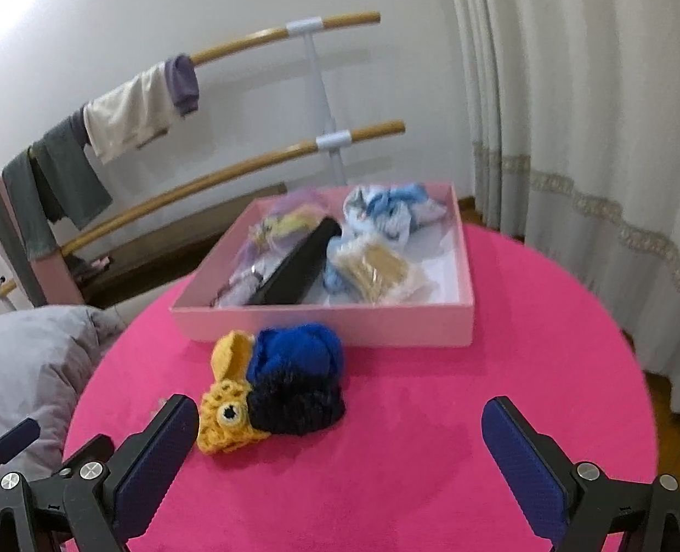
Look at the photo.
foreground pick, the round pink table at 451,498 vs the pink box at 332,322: the round pink table
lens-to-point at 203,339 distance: 34cm
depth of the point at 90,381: 32cm
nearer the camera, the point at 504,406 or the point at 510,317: the point at 504,406
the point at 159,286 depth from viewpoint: 140cm
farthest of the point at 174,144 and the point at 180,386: the point at 174,144
